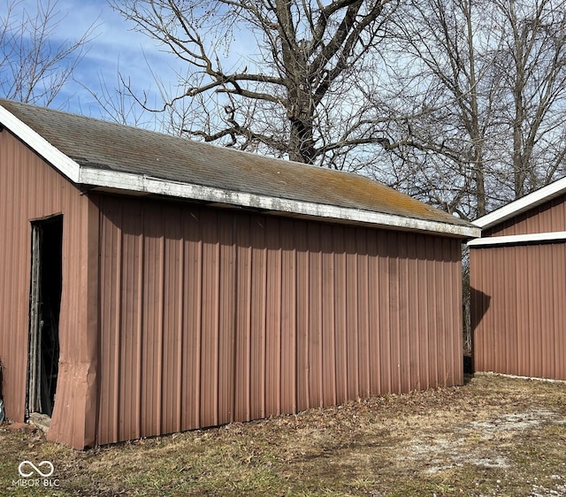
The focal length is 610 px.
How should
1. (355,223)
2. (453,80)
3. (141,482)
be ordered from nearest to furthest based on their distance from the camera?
(141,482) < (355,223) < (453,80)

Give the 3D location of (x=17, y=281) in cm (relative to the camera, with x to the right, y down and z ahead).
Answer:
(-296, 37, 677)

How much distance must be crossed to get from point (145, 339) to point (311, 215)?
2.47 meters

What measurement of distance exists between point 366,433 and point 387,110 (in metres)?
12.2

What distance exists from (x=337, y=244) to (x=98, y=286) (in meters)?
3.30

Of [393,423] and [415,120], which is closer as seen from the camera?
[393,423]

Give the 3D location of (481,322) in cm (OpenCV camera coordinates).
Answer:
(370, 138, 1134)

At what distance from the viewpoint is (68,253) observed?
5789 mm

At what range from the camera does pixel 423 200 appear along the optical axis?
19.2m

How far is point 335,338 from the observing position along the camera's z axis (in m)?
7.74

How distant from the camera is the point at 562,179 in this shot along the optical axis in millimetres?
9766

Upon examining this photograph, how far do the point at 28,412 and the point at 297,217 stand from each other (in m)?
3.64

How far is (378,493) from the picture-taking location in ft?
14.5

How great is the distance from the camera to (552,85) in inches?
814

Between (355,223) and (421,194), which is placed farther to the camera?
(421,194)

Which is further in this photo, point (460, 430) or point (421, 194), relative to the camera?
point (421, 194)

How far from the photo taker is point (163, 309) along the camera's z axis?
19.9 feet

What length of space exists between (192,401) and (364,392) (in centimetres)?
276

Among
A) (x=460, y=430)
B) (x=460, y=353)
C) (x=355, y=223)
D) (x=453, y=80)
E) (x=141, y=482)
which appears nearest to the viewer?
(x=141, y=482)

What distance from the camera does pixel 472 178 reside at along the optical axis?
60.0 feet

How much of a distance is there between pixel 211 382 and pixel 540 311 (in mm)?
6500

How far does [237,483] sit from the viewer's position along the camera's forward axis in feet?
15.3

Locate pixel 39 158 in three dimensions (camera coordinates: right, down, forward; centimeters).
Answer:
(-258, -95, 645)
